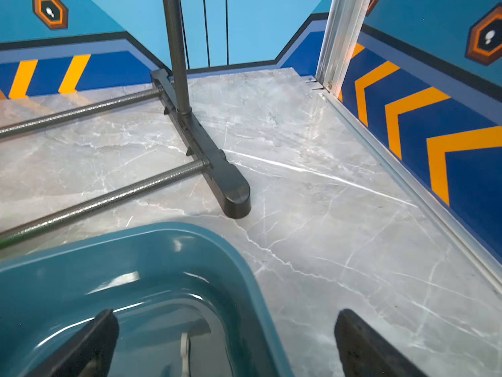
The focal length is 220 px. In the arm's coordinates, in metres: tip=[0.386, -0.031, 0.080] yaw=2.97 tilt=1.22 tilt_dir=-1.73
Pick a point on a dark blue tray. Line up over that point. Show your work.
Dark blue tray: at (176, 281)
Where the gripper would land: (231, 352)
Gap right in the image ~ -0.038 m
Gap up in the image ~ 0.038 m
Image right, in the arm's axes = (cos(yaw), sin(yaw)) = (cos(2.97), sin(2.97)) = (-0.985, 0.171)
Image up, in the arm's axes = (-sin(yaw), cos(yaw)) = (-0.171, -0.985)
Move = gap right * image right + gap up * image up = -0.038 * (-0.985, 0.171) + 0.038 * (-0.171, -0.985) = (0.031, -0.044) m
Goal = tip + move = (0.386, -0.031) + (0.031, -0.044) = (0.417, -0.075) m
Distance to move = sqrt(0.031**2 + (-0.044)**2) = 0.054 m
Lined up before the move (within 0.02 m)? 0.054 >= 0.02, so no
